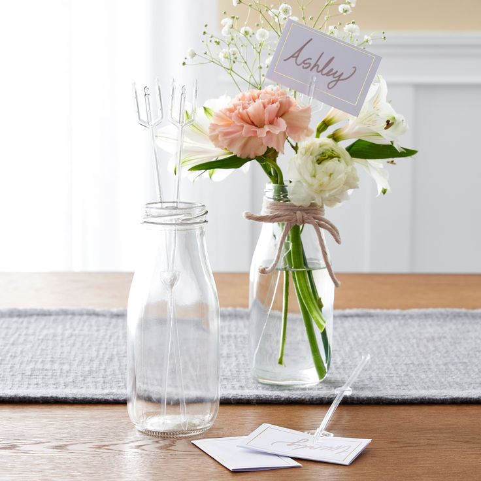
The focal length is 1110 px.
What depth does the camera see the clear glass vase near <172, 326> at?
A: 303 mm B: 452 mm C: 673 mm
C: 673 mm

The place card near <304, 445> — depth?
A: 661 mm B: 199 mm C: 363 mm D: 109 mm
A: 661 mm

Let me know the depth of the twine bow.
A: 2014 mm B: 3323 mm C: 740 mm D: 1220 mm
C: 740 mm

